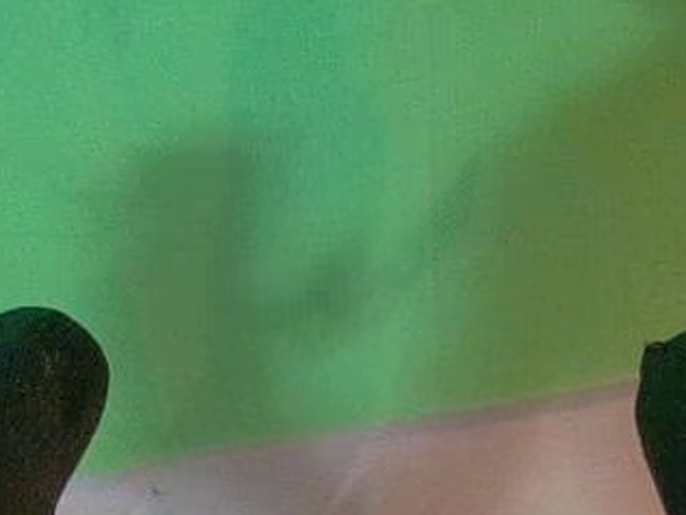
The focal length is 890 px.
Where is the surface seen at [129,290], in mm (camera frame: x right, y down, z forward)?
(-86, 13, 350)

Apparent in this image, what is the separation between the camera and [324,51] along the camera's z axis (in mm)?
311

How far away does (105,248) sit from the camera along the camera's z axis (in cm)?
33.8

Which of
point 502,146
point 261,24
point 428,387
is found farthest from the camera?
point 428,387

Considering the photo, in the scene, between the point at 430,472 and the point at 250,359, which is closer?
the point at 250,359

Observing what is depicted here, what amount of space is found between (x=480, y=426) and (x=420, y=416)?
0.033m

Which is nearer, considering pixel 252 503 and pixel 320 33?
pixel 320 33

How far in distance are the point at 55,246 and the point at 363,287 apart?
0.412 ft

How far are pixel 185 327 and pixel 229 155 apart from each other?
0.264 ft

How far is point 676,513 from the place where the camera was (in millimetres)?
91

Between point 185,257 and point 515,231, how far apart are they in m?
0.135

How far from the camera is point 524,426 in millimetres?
435

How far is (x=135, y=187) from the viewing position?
1.071ft

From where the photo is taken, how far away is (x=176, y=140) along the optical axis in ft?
1.048

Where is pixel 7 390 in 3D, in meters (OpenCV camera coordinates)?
(-0.031, 0.012, 0.079)

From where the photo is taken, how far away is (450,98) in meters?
0.331

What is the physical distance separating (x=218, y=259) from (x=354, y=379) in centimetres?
9.0

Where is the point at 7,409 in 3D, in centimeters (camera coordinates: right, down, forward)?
(-3.0, 1.4, 7.8)

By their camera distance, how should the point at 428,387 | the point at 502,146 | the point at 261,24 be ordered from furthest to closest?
1. the point at 428,387
2. the point at 502,146
3. the point at 261,24

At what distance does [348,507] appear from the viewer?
44.5cm

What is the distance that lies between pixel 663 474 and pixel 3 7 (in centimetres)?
25.6

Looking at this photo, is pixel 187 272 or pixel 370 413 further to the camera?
pixel 370 413

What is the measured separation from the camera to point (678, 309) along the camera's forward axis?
0.410 meters
